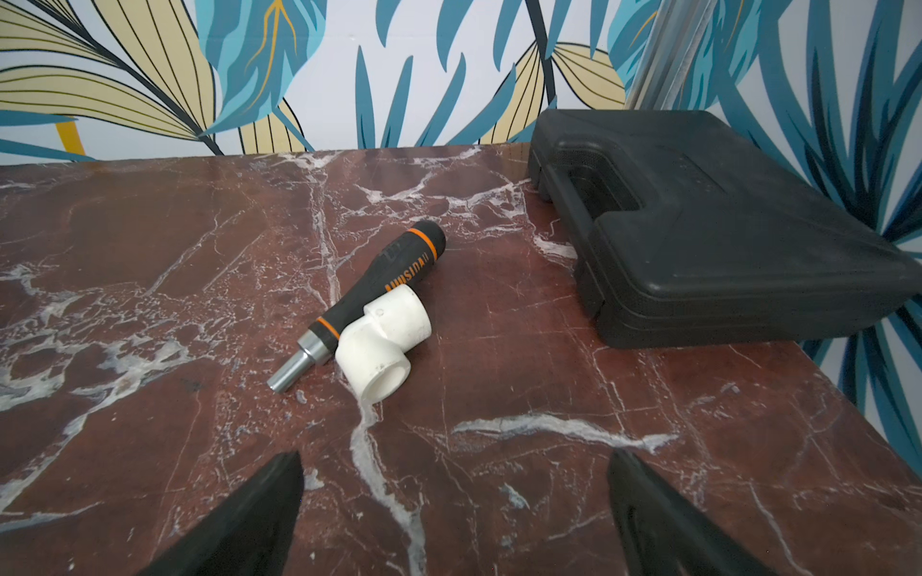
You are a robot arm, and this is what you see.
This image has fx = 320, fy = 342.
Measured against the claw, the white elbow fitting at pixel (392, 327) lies left.
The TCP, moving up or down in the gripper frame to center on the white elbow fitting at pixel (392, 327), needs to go 2 cm down.
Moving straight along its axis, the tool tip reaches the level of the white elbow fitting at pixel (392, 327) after 10 cm.
